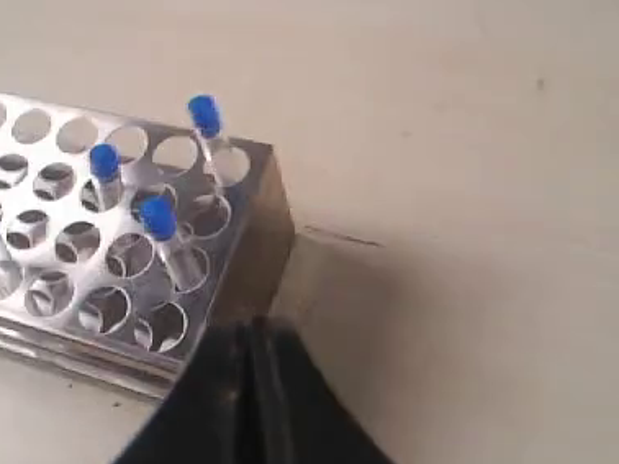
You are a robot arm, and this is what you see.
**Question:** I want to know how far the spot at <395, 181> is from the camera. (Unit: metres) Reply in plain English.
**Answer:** The range from the camera to the spot at <395, 181> is 0.456 m.

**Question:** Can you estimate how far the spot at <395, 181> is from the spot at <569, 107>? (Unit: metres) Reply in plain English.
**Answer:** As the crow flies, the spot at <569, 107> to the spot at <395, 181> is 0.108 m.

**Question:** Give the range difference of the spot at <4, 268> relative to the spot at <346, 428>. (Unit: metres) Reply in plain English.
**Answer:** The additional distance from the camera to the spot at <4, 268>, beyond the spot at <346, 428>, is 0.262 m.

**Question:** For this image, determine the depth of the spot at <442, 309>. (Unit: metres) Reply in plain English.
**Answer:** The camera sees the spot at <442, 309> at a depth of 0.413 m.

